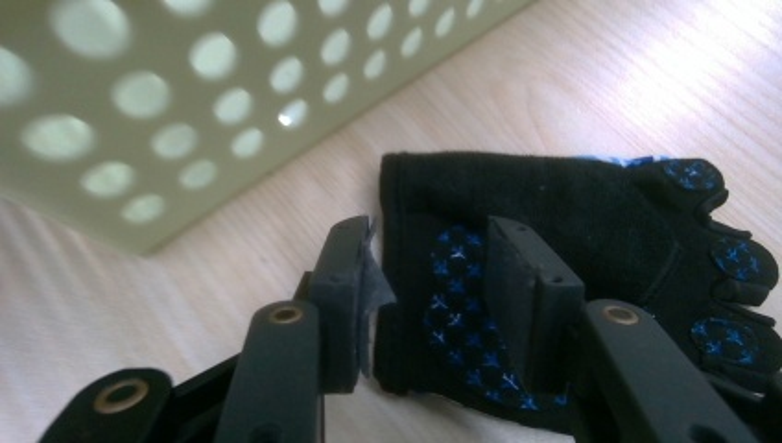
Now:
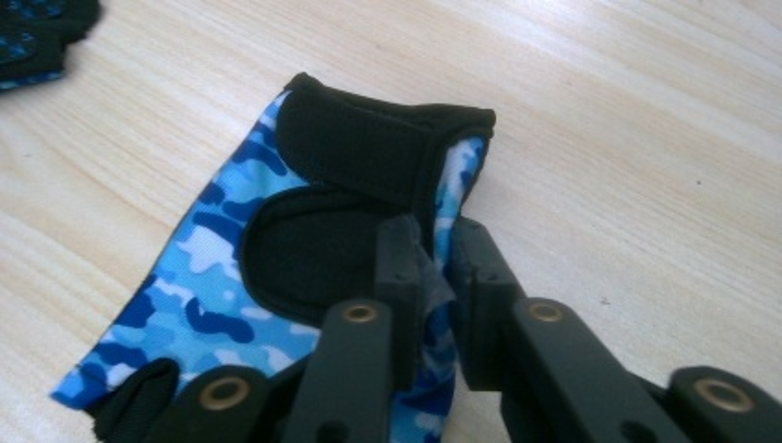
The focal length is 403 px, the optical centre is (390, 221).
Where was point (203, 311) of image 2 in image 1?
out of view
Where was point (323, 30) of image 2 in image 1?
out of view
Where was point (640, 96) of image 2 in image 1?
out of view
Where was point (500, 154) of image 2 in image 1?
out of view
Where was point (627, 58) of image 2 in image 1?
out of view
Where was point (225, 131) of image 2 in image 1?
out of view
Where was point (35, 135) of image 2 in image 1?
out of view
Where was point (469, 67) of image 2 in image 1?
out of view
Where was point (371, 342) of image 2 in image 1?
on the gripper
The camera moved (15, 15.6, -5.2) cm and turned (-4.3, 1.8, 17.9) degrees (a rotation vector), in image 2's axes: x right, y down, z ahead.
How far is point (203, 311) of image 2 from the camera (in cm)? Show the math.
In image 1: out of view, so can't triangulate
Depth: about 9.1 cm
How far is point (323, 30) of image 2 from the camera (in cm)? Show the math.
In image 1: out of view, so can't triangulate
Depth: about 14.4 cm
